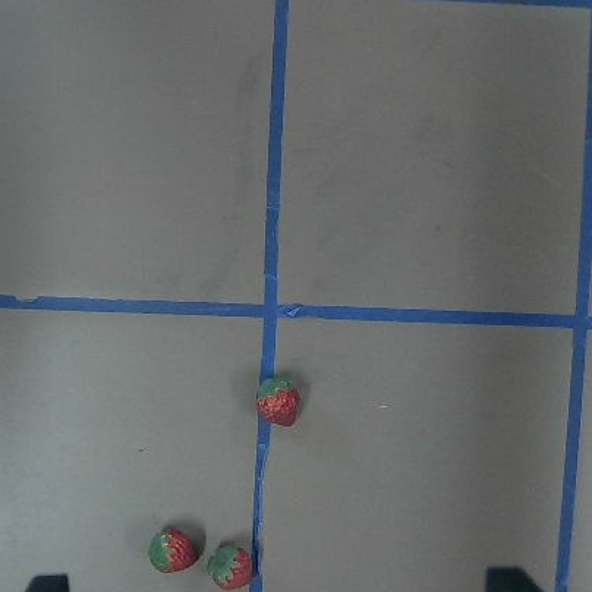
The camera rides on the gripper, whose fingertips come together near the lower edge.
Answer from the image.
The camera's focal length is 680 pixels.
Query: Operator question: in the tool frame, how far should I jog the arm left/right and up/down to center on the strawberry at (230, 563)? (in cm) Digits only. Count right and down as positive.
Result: [-0.9, 13.5]
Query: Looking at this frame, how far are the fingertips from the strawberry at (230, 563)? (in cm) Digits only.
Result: 34.5
